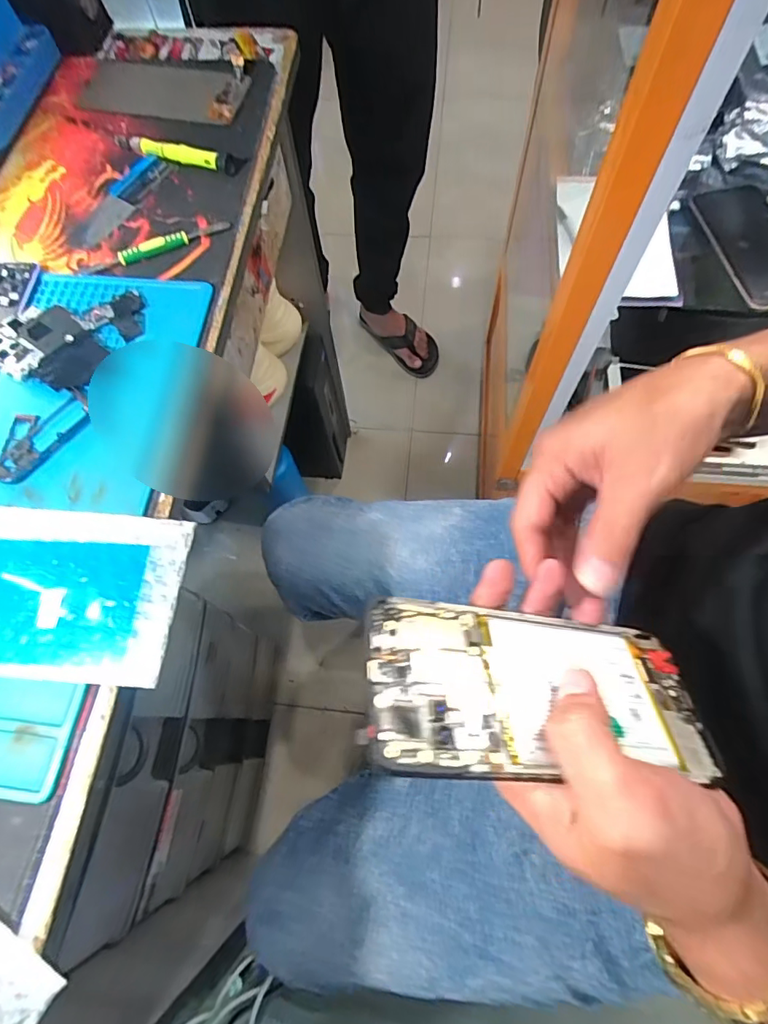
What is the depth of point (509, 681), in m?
0.212
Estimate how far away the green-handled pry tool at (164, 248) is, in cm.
38.8
